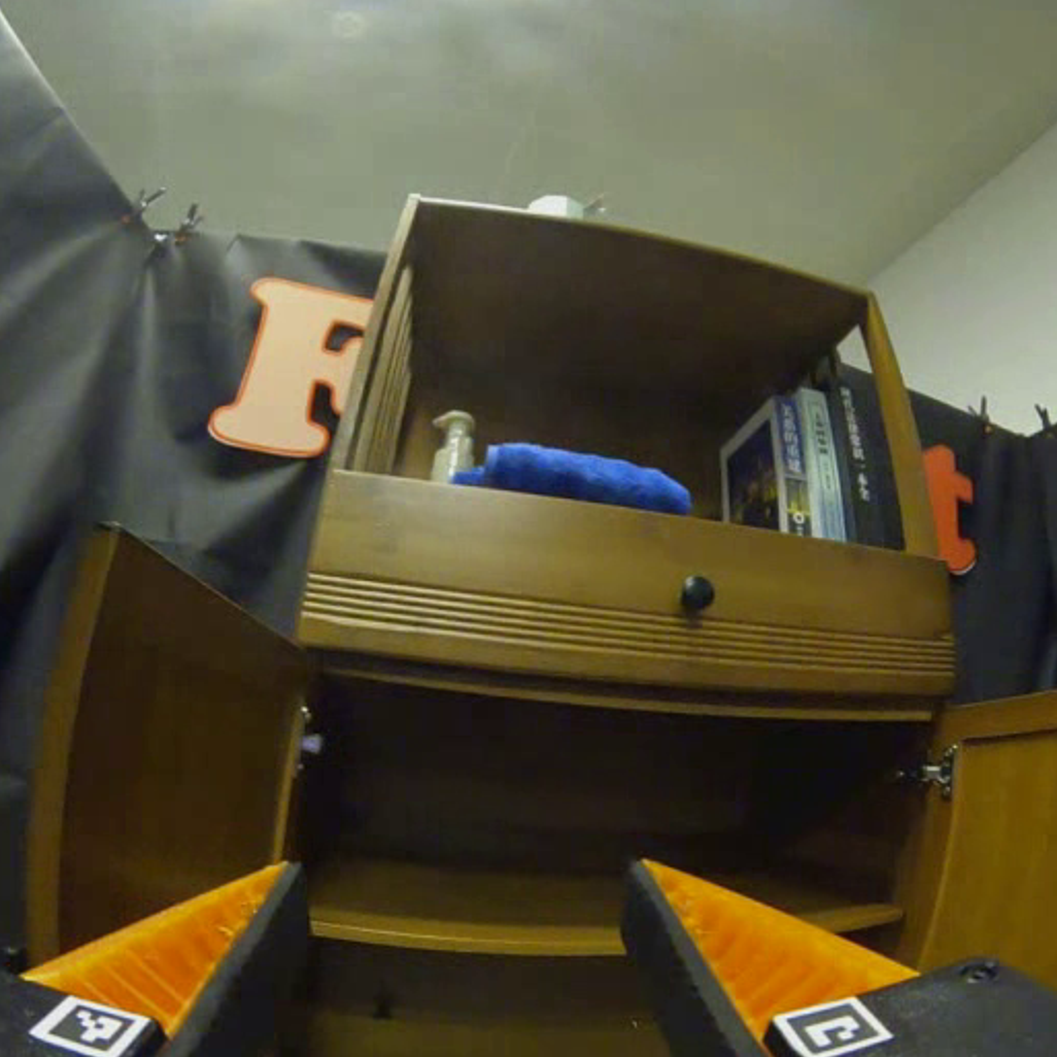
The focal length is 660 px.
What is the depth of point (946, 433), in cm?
104.2
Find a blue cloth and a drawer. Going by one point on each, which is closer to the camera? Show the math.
Blue cloth: pixel (530, 468), depth ≈ 51.7 cm
Drawer: pixel (466, 577), depth ≈ 45.6 cm
Depths: 45.6 < 51.7
Closer to the camera: drawer
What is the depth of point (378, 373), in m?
0.61
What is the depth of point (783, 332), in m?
0.73
